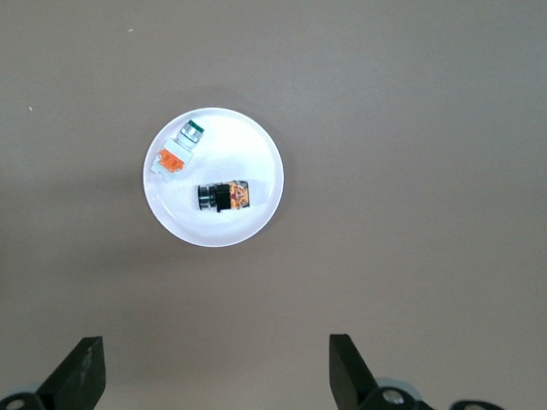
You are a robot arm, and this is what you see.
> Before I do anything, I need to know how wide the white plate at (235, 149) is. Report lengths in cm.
18.4 centimetres.
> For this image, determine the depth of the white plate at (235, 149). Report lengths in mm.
510 millimetres.
